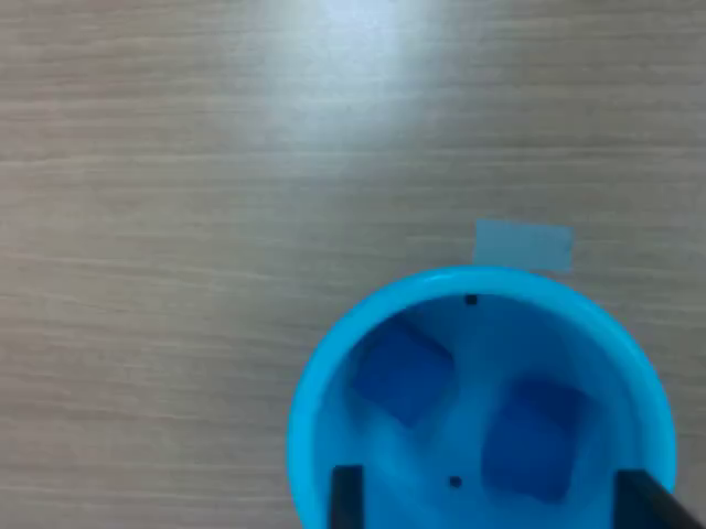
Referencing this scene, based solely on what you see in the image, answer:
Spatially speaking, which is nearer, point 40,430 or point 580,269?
point 580,269

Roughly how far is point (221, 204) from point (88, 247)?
56 millimetres

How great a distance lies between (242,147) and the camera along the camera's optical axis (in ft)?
0.830

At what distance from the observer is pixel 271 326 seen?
257 mm

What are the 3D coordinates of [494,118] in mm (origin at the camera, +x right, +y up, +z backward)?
(51, 53, -241)

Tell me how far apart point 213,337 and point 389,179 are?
9.1cm

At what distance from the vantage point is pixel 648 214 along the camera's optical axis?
237 millimetres

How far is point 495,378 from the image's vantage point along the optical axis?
244 millimetres

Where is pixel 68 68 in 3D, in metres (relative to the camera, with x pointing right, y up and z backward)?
(-0.107, 0.075, -0.259)

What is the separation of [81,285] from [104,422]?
55 mm

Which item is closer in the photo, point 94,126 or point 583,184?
point 583,184

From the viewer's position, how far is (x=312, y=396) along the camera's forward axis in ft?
0.595

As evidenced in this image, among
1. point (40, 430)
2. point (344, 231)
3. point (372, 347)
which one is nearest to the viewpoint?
point (372, 347)

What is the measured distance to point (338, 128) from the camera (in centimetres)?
24.8

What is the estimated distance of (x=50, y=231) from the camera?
265 millimetres

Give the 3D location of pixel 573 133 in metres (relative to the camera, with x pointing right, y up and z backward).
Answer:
(0.077, 0.047, -0.238)

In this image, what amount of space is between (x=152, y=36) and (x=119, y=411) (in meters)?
0.145

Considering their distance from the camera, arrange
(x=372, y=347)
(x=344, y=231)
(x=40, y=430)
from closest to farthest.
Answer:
(x=372, y=347)
(x=344, y=231)
(x=40, y=430)

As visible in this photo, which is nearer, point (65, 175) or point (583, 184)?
point (583, 184)

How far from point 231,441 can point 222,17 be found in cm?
16.0

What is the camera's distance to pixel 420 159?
9.64 inches

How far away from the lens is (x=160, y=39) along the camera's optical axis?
0.830 ft

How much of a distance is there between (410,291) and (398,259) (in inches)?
2.99
